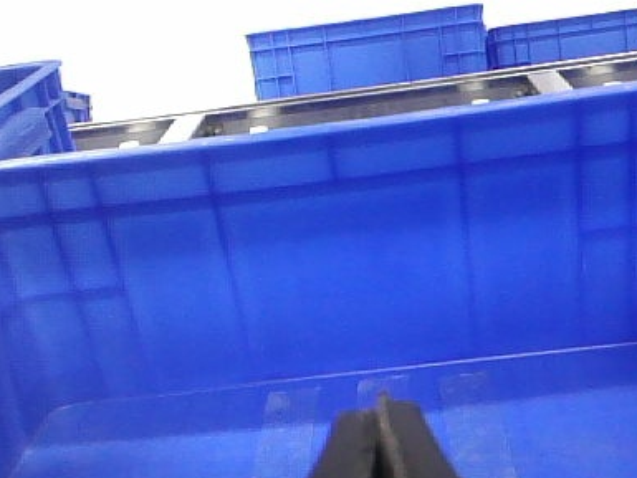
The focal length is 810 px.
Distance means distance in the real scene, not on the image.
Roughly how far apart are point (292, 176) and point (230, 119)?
0.70 meters

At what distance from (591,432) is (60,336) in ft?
1.03

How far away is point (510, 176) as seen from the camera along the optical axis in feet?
1.48

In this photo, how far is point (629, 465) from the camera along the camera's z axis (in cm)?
40.4

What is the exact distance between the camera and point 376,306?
484 mm

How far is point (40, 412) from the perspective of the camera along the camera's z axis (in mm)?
507

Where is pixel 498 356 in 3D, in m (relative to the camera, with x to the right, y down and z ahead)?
(0.111, 0.072, 0.495)

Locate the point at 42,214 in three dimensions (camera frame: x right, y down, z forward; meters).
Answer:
(-0.156, -0.014, 0.472)

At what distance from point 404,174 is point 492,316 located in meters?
0.11

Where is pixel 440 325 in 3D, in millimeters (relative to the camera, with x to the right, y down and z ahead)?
(74, 52, 488)

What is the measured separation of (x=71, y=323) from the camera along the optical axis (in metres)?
0.50

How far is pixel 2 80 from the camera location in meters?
0.79

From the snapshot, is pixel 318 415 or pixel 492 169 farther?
pixel 318 415

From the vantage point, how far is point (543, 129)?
17.30 inches

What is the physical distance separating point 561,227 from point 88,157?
26.9 centimetres

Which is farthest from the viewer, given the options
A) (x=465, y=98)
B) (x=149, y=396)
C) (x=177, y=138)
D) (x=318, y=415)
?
(x=465, y=98)

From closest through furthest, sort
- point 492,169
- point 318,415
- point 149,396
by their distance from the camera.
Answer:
point 492,169 → point 318,415 → point 149,396

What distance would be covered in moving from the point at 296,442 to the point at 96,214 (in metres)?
0.17

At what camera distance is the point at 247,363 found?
50.7cm

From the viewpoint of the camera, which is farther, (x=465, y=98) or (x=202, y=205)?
(x=465, y=98)

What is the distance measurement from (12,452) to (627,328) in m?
0.37

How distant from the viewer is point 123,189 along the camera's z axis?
46.3cm

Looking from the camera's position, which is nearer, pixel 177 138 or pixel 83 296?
pixel 83 296
